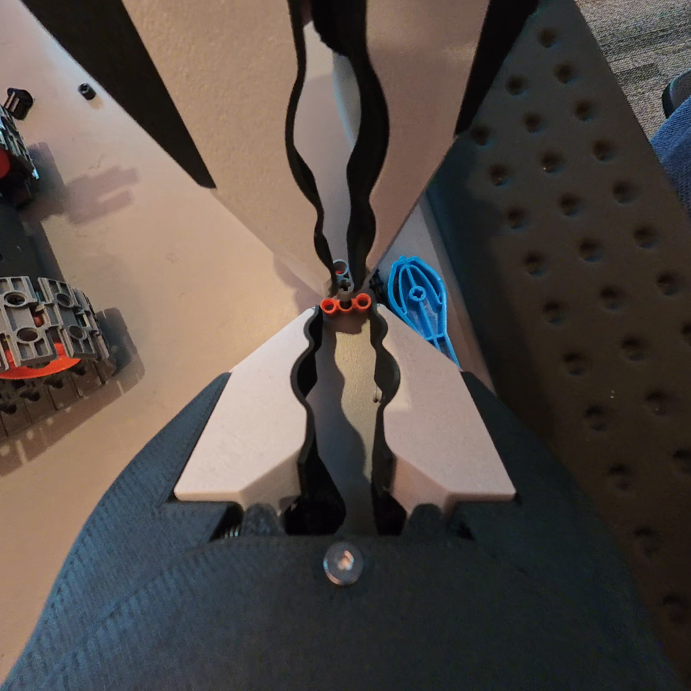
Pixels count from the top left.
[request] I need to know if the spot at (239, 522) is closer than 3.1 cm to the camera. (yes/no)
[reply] No
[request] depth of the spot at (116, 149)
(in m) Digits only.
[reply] 0.180
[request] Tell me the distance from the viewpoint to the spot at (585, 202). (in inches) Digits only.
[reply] 5.4
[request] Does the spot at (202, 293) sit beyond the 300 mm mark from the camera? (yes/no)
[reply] No
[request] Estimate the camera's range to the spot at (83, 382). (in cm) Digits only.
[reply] 15.3
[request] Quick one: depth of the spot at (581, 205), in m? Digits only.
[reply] 0.136
